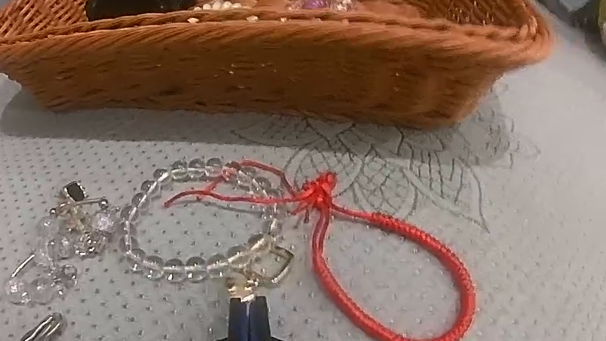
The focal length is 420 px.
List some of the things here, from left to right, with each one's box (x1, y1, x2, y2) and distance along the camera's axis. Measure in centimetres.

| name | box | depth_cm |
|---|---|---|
| clear crystal earring | [4, 181, 118, 305] | 15.8 |
| clear bead bracelet | [116, 158, 293, 285] | 14.2 |

